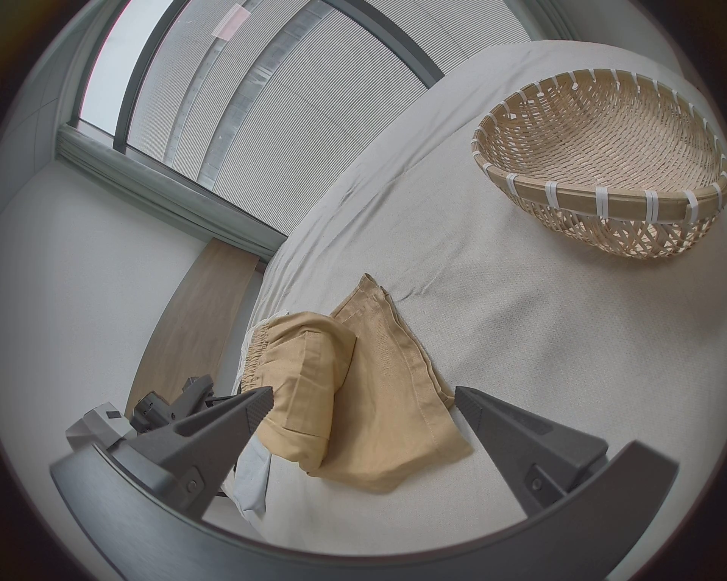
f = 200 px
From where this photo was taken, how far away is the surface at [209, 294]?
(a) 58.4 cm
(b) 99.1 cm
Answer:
b
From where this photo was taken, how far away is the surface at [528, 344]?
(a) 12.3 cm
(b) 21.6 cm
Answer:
a
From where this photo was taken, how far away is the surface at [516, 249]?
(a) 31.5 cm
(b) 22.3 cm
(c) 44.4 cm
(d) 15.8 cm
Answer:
d
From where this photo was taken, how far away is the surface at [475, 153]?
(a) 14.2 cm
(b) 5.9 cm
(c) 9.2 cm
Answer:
a
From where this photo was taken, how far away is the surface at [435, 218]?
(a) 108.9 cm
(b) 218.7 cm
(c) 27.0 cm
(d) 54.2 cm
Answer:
c
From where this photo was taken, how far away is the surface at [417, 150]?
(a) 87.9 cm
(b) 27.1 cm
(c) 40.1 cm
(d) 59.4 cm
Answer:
c
